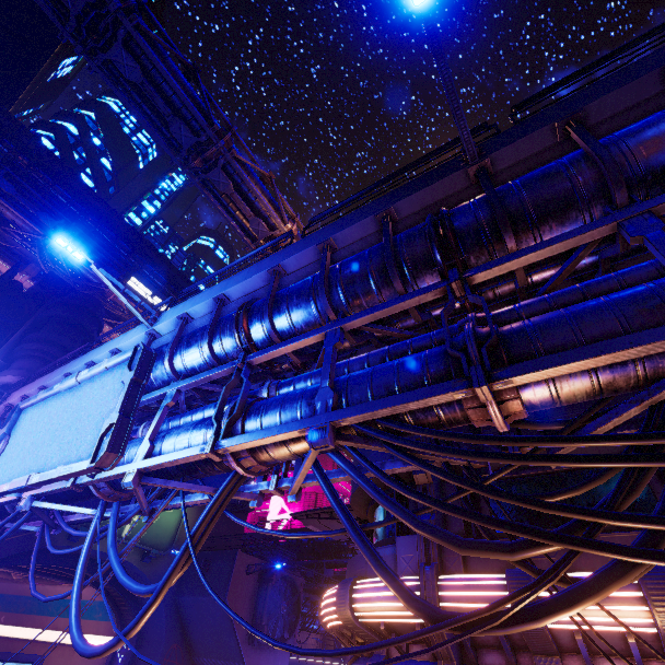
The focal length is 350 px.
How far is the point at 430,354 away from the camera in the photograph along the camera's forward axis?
18.5ft

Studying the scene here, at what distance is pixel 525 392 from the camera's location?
15.7 ft

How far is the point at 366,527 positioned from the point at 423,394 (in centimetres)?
245

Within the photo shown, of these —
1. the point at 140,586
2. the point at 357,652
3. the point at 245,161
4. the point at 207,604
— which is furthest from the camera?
the point at 207,604

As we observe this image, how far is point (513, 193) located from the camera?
593 cm

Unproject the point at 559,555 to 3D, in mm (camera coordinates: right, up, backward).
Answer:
(4082, -3997, -6156)

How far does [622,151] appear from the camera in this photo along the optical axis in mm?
5220

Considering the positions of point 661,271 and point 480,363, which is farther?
point 661,271

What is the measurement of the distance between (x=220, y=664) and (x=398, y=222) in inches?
1170

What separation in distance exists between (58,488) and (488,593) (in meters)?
10.3

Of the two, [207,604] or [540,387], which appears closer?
[540,387]

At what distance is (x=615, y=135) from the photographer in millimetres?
5468

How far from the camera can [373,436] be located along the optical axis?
18.8 ft

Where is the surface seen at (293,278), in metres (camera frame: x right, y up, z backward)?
(-0.99, 1.40, -9.10)

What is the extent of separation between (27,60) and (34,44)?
421cm

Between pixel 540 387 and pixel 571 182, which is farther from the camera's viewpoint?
pixel 571 182

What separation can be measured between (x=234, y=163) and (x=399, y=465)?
14567mm

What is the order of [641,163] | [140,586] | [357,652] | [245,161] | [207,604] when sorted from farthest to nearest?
[207,604], [245,161], [140,586], [641,163], [357,652]

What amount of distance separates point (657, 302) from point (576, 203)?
6.76 ft

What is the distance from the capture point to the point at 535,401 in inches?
190

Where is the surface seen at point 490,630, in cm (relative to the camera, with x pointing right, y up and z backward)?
(170, -320, -367)

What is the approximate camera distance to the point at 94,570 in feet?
75.3

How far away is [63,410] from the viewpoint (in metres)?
9.88
